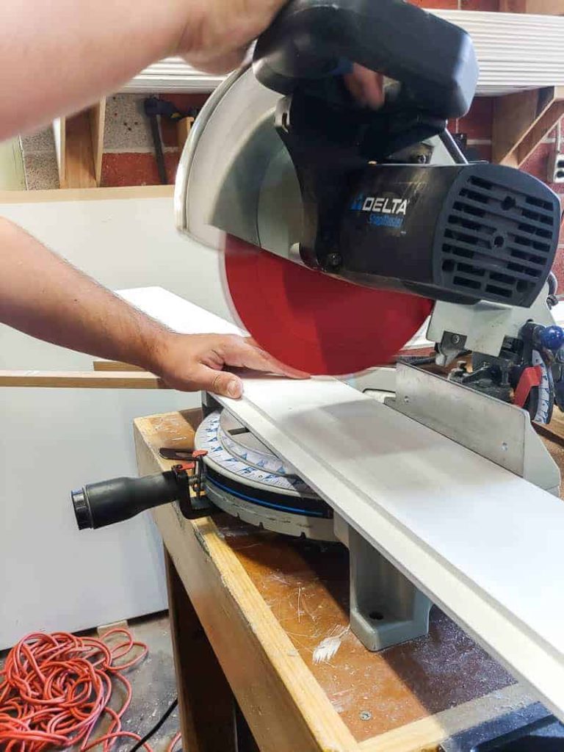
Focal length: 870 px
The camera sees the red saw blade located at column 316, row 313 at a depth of 103.1 cm.
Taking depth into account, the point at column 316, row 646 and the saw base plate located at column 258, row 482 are 21.1 cm apart.
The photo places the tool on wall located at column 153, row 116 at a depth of 191.8 cm.
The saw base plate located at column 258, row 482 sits 101.3 cm from the camera.
